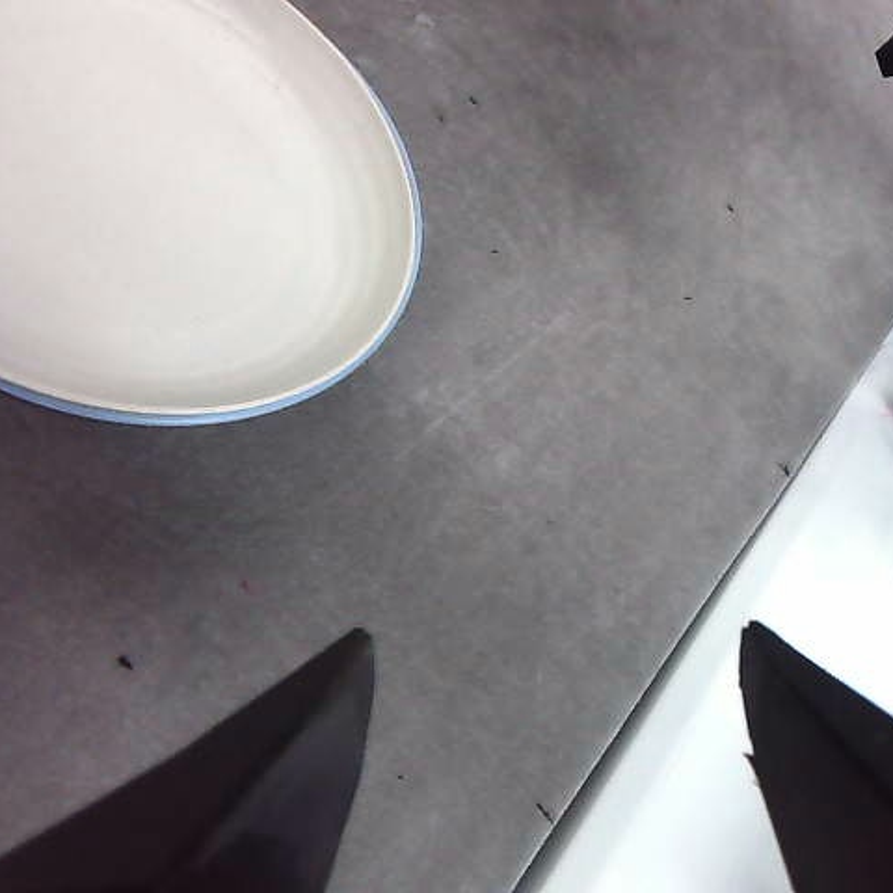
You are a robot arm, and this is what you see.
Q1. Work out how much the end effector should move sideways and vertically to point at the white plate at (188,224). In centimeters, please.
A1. Left 13.9cm; up 3.8cm.

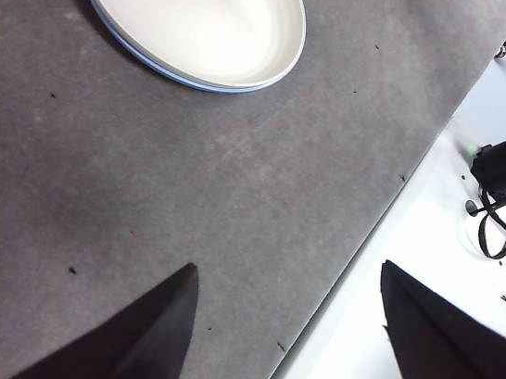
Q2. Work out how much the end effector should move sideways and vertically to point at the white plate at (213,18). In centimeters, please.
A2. Left 7.1cm; up 6.8cm.

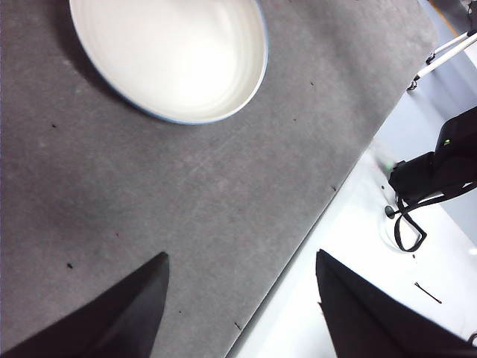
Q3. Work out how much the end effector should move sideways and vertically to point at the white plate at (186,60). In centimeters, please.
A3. Left 6.6cm; up 6.3cm.

